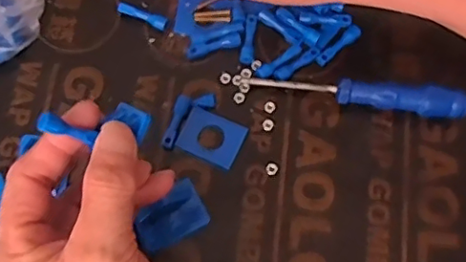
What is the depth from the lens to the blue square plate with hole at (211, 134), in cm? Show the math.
Opposite edges: (182, 125), (240, 150)
Physical size parallel to the image plane ≈ 4.2 cm
Size in pixels = √((240 − 182)² + (150 − 125)²) = 63 px
Focal length ≈ 570 px
Depth = focal length × physical size ÷ size in pixels = 570 × 4.2 ÷ 63 = 38.0 cm
